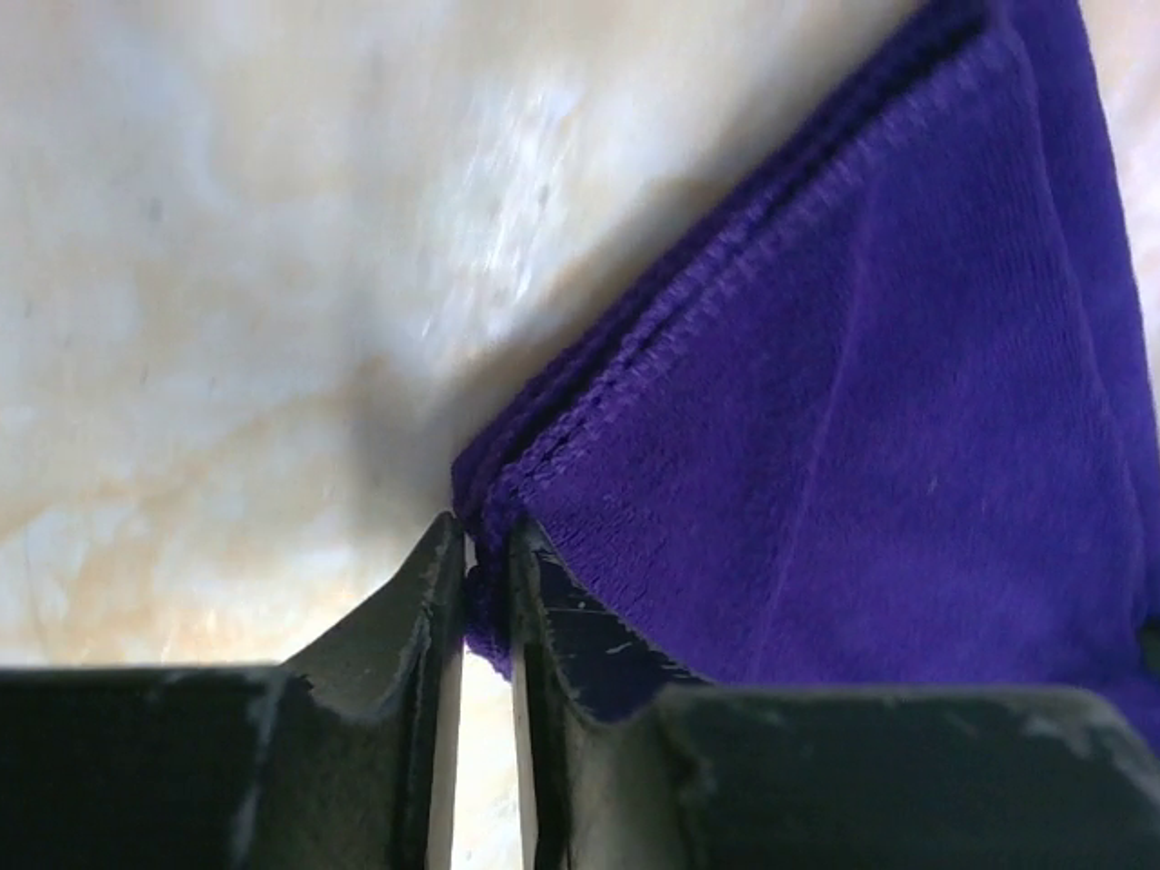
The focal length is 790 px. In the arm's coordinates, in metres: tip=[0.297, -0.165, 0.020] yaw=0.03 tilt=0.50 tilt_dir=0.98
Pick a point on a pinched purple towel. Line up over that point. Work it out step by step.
Pinched purple towel: at (827, 461)
Spot straight below the gripper: (483, 532)
Error right in the picture: about 0.082 m
Error up in the picture: about 0.001 m
Picture right, in the arm's axes = (cos(yaw), sin(yaw)) = (cos(0.03), sin(0.03)) = (1.000, 0.030)
Picture up, in the arm's axes = (-sin(yaw), cos(yaw)) = (-0.030, 1.000)
Move = error right * picture right + error up * picture up = 0.082 * (1.000, 0.030) + 0.001 * (-0.030, 1.000) = (0.082, 0.003) m
New position = tip + move = (0.297, -0.165) + (0.082, 0.003) = (0.379, -0.162) m
Length of the move = sqrt(0.082^2 + 0.003^2) = 0.082 m
Lined up before moving (within 0.02 m)? 0.082 >= 0.02, so no
